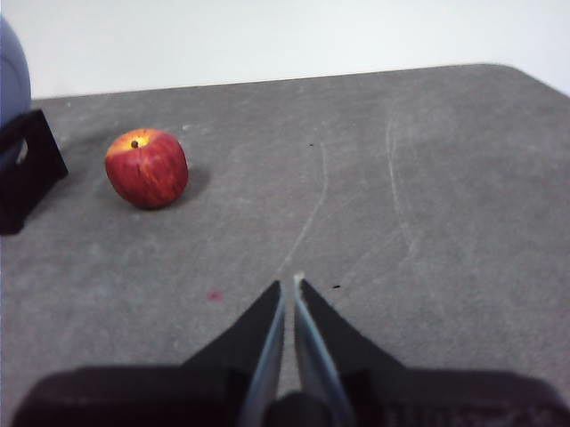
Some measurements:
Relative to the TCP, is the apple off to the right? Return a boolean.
False
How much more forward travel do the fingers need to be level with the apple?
23.6 centimeters.
